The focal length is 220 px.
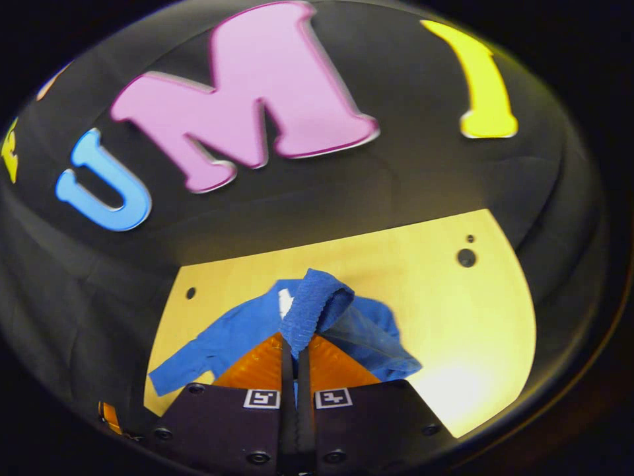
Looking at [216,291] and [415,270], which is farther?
[216,291]

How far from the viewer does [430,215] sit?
1.581 ft

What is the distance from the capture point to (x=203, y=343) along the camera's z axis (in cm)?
46.2

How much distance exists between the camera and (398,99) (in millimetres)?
218

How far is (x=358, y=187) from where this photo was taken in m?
0.386

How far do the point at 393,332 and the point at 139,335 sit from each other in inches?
47.09

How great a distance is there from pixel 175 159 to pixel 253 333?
46.1 cm

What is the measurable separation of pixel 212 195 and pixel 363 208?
31.8 centimetres

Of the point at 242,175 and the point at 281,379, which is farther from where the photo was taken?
the point at 242,175

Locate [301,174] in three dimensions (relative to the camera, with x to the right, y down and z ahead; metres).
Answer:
(-0.024, -0.125, 0.349)

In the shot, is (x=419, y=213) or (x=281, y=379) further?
(x=419, y=213)

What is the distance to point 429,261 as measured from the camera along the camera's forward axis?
43.5cm

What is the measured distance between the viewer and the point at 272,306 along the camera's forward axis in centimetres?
48.9

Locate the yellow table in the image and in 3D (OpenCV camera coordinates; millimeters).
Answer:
(454, 317), at (283, 170, 328)

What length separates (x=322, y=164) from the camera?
331 mm

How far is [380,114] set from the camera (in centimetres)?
24.3

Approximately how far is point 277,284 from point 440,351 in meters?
0.428

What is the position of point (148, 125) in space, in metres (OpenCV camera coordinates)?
(-0.251, -0.209, 0.205)
